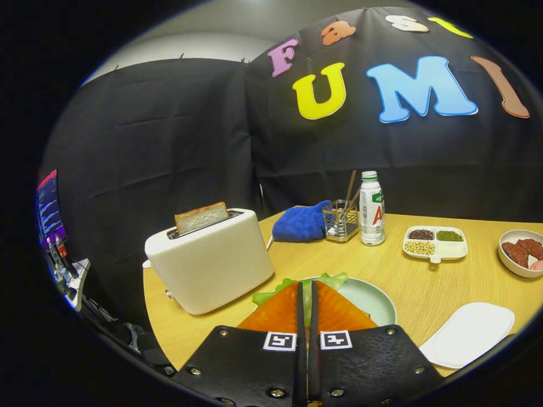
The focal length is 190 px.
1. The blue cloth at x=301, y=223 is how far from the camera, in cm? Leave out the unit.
53.3
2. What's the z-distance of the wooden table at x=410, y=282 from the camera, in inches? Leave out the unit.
9.0
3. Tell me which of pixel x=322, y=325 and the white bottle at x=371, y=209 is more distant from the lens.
white bottle at x=371, y=209
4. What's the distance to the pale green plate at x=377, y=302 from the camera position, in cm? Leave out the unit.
19.5
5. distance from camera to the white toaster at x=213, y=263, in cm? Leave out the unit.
28.1
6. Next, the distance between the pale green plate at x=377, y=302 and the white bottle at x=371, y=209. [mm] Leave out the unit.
260
